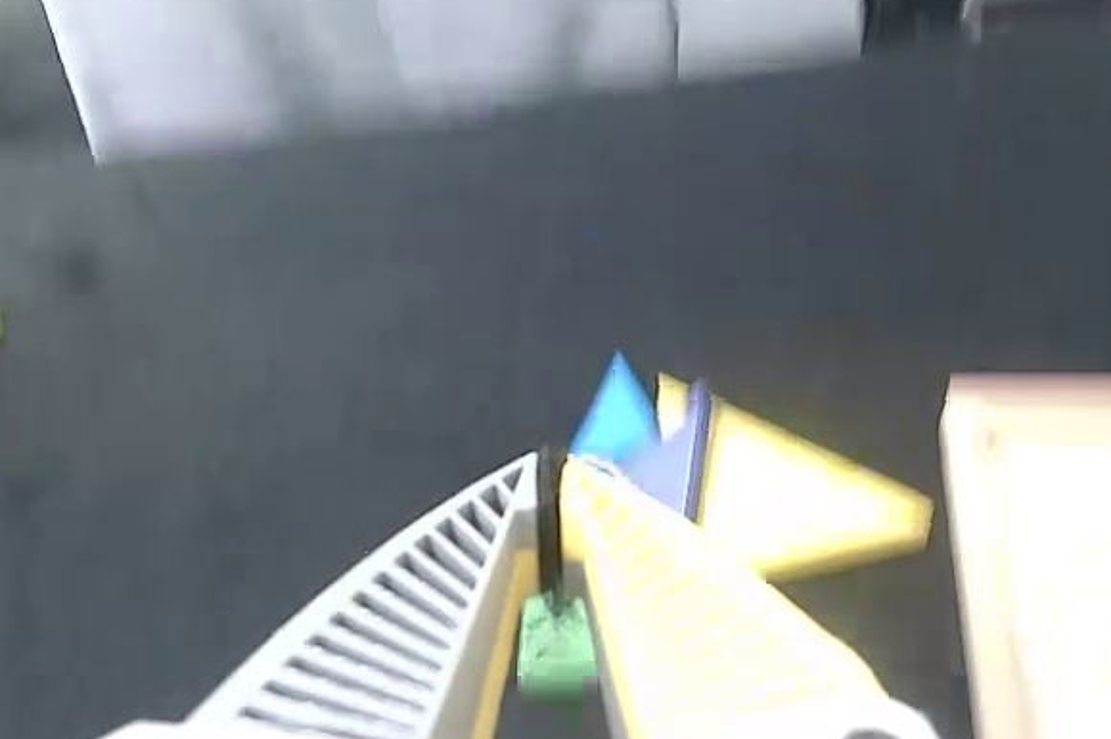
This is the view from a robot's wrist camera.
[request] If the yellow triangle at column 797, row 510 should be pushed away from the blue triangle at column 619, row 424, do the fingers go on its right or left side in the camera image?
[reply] left
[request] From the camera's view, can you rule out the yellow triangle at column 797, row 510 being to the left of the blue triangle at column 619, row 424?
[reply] yes
